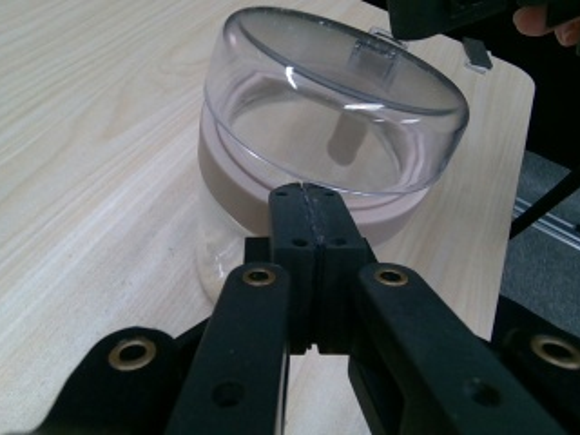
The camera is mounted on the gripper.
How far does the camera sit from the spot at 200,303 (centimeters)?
18.6
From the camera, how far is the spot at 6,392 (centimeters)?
14.9
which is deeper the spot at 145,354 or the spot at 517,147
spot at 517,147
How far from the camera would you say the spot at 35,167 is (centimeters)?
21.2
